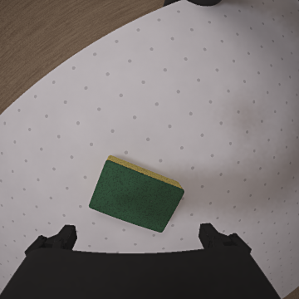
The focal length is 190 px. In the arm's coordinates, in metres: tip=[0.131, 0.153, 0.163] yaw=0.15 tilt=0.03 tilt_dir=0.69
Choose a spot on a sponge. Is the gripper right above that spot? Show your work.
Sponge: pixel (135, 194)
Going straight down, the gripper lands at: (135, 192)
Offset right in the picture: about 0.000 m
Offset up in the picture: about -0.003 m
Picture right, in the arm's axes = (cos(yaw), sin(yaw)) = (cos(0.15), sin(0.15)) = (0.989, 0.149)
Picture up, in the arm's axes = (-sin(yaw), cos(yaw)) = (-0.149, 0.989)
Move = offset right * picture right + offset up * picture up = 0.000 * (0.989, 0.149) + (-0.003) * (-0.149, 0.989) = (0.000, -0.003) m
New position = tip + move = (0.131, 0.153) + (0.000, -0.003) = (0.131, 0.150) m
Distance to move = sqrt(0.000^2 + (-0.003)^2) = 0.003 m
Lined up (within 0.02 m)? 0.003 < 0.02, so yes
